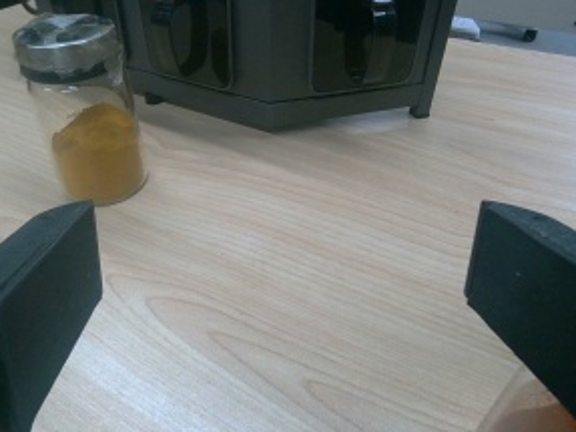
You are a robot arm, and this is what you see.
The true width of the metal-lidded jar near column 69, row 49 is 5.4 cm.
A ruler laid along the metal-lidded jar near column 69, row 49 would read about 11.6 cm.
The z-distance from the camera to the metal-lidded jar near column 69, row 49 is 22.6 cm.
